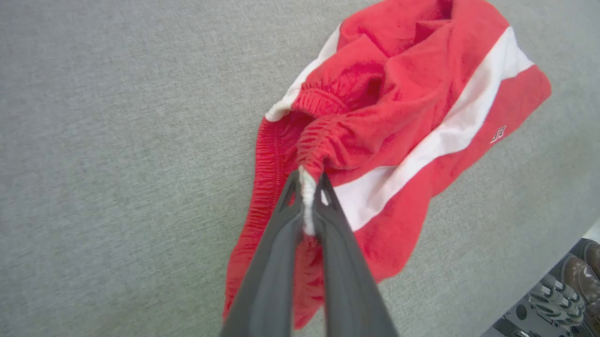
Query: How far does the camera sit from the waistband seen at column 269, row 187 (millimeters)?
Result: 148 mm
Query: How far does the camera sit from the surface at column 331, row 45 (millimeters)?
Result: 189 mm
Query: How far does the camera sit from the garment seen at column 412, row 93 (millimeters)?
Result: 128 mm
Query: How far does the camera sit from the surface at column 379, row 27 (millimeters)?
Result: 166 mm
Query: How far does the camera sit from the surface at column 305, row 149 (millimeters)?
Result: 115 mm
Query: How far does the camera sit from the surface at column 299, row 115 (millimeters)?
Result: 153 mm
